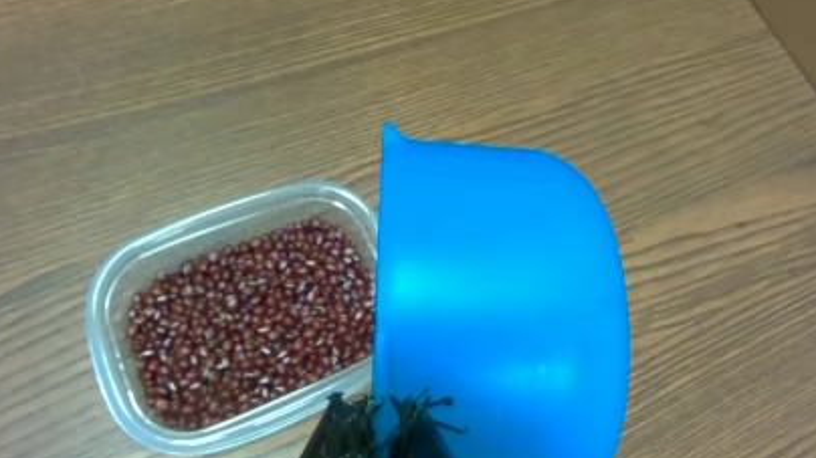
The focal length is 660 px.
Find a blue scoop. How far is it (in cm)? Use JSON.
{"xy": [501, 273], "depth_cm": 9.7}
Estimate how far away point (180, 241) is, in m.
0.354
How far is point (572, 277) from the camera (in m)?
0.099
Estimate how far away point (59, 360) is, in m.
0.379
